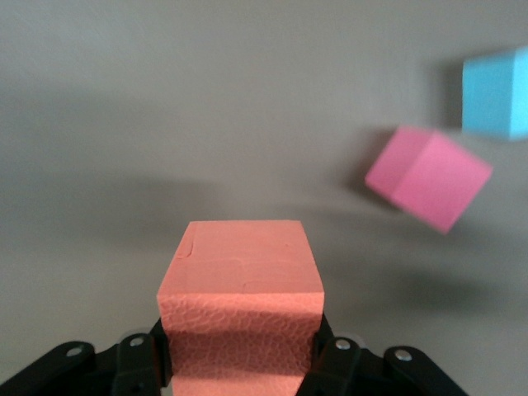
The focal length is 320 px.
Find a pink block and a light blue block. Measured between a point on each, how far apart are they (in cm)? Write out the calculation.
Pink block: at (430, 176), depth ≈ 24.5 cm
Light blue block: at (496, 78), depth ≈ 24.4 cm
Offset in the image plane ≈ 9.1 cm
Depth offset = 24.5 - 24.4 = 0.1 cm
Total distance = √(offset in the image plane² + depth offset²) = √(9.1² + 0.1²) = 9.1 cm
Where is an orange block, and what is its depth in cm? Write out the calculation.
Position in the image: (241, 294)
Edge pixels: (159, 308), (322, 308)
Span in the image = 322 - 159 = 163 px
Physical span ≈ 5.8 cm
Depth = focal length × physical span / span in the image = 320 × 5.8 / 163 = 11.4 cm
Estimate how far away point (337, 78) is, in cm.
27.7
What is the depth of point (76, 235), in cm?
30.6
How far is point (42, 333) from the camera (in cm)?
33.6
